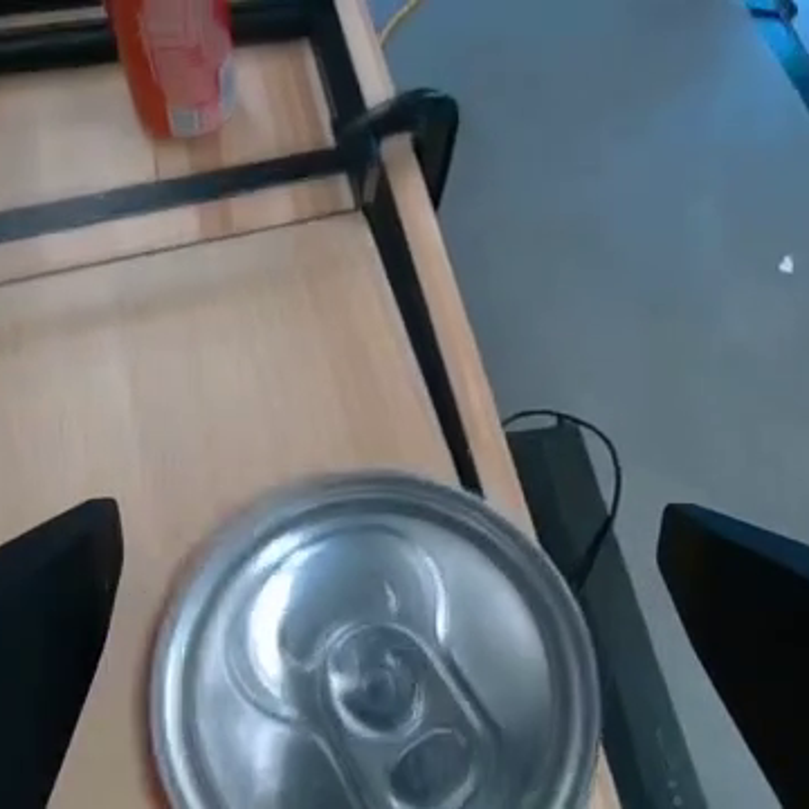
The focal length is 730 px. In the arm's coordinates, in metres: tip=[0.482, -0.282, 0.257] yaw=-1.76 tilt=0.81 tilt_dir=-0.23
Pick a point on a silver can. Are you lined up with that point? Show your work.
Silver can: at (374, 670)
Spot straight below the gripper: (356, 634)
Offset right in the image ≈ 0.005 m
Offset up in the image ≈ -0.009 m
Image right, in the arm's axes = (cos(yaw), sin(yaw)) = (cos(-1.76), sin(-1.76)) = (-0.188, -0.982)
Image up, in the arm's axes = (-sin(yaw), cos(yaw)) = (0.982, -0.188)
Move = offset right × image right + offset up × image up = 0.005 × (-0.188, -0.982) + (-0.009) × (0.982, -0.188) = (-0.010, -0.003) m
New position = tip + move = (0.482, -0.282) + (-0.010, -0.003) = (0.472, -0.285) m
Distance to move = √((-0.010)² + (-0.003)²) = 0.010 m
Lined up (within 0.02 m)? 0.010 < 0.02, so yes
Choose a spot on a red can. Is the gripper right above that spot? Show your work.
Red can: at (174, 32)
Spot straight below the gripper: (356, 634)
Offset right in the image ≈ -0.091 m
Offset up in the image ≈ 0.309 m
Image right, in the arm's axes = (cos(yaw), sin(yaw)) = (cos(-1.76), sin(-1.76)) = (-0.188, -0.982)
Image up, in the arm's axes = (-sin(yaw), cos(yaw)) = (0.982, -0.188)
Move = offset right × image right + offset up × image up = -0.091 × (-0.188, -0.982) + 0.309 × (0.982, -0.188) = (0.321, 0.031) m
New position = tip + move = (0.482, -0.282) + (0.321, 0.031) = (0.803, -0.251) m
Distance to move = √(0.321² + 0.031²) = 0.322 m
Lined up (within 0.02 m)? 0.322 ≥ 0.02, so no
